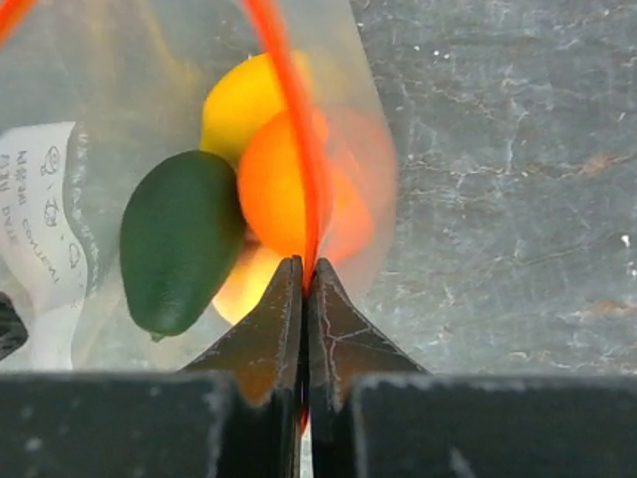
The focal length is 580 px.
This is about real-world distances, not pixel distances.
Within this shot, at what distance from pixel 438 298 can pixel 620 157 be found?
0.159m

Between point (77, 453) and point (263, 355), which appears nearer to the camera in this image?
point (77, 453)

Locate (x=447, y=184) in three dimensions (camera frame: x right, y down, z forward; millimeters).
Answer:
(87, -38, 393)

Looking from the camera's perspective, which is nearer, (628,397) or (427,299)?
(628,397)

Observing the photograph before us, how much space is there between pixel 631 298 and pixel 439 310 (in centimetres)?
13.6

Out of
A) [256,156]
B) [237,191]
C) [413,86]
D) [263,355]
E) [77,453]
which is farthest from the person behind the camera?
[413,86]

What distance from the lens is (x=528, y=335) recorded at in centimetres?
40.6

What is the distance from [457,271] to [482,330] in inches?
1.77

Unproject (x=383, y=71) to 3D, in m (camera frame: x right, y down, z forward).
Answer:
(0.044, -0.113, 0.383)

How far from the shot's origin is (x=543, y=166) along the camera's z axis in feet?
1.294

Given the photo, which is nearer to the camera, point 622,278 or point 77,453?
point 77,453

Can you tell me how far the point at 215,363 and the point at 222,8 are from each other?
34.0 cm

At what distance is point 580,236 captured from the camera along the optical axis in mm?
401

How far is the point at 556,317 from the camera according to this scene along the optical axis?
0.406m

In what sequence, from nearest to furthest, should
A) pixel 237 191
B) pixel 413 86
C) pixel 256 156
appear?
pixel 256 156, pixel 237 191, pixel 413 86

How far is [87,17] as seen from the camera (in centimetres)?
35.7

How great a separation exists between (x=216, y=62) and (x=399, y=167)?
0.464 feet

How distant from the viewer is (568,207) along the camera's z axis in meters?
0.398

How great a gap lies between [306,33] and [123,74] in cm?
12.4

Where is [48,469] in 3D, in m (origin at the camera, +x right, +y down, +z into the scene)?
(-0.015, 0.012, 0.032)

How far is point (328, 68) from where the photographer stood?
376 mm

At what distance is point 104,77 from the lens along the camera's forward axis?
366 mm

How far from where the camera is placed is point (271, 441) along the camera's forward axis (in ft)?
0.163
